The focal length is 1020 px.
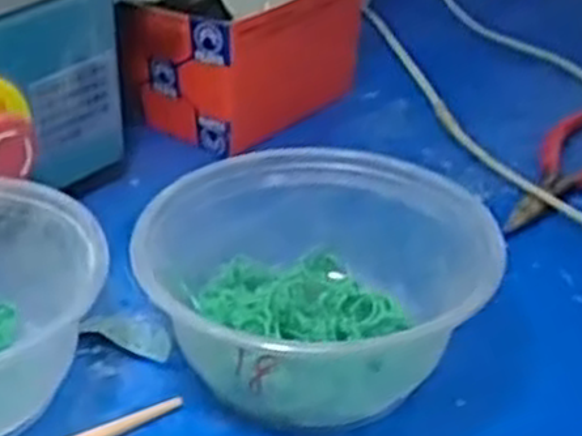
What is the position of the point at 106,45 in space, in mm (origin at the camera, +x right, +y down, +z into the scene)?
(-89, -83, 495)

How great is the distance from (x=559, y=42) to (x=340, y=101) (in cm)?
20.4

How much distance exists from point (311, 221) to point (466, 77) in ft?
0.773

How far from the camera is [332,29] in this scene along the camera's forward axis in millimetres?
593

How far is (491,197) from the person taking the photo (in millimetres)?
528

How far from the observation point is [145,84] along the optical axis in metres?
0.576

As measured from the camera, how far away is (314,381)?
0.375 meters

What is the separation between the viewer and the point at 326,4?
574mm

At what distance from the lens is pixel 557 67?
0.664 m

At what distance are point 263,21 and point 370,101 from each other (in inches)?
4.34

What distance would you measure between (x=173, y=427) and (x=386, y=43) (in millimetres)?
363

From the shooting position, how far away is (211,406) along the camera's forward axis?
0.398m

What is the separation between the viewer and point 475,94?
0.635 m

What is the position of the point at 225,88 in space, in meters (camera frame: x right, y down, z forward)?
(-0.036, -0.068, 0.548)

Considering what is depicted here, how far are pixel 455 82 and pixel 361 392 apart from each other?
305mm

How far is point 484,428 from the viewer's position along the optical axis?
1.314 ft

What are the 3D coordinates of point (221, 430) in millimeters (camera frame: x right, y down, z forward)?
(-27, 81, 388)

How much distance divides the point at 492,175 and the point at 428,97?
0.303 feet
